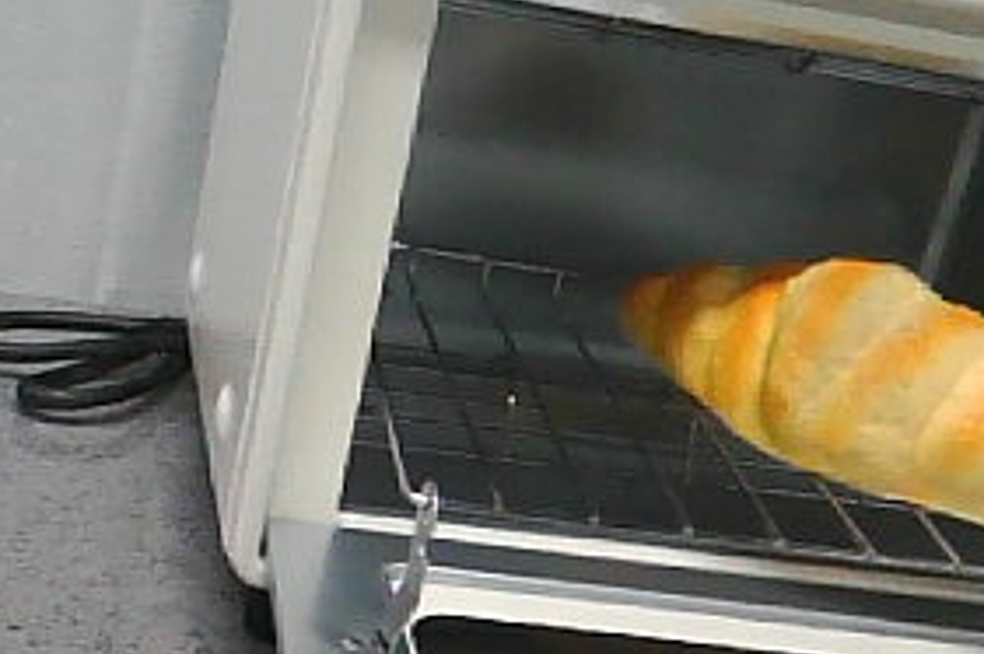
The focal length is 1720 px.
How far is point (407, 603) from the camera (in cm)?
40.2
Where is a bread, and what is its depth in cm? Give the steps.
Pixel: (838, 365)
Endpoints: (879, 490), (942, 301)
Size in the image = sqrt((942 - 879)^2 + (490 - 301)^2) = 199 px
Real size ≈ 5.3 cm
Distance = focal length * real size / size in the image = 1720 * 5.3 / 199 = 45.8 cm
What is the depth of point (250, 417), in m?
0.428
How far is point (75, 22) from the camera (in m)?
0.665
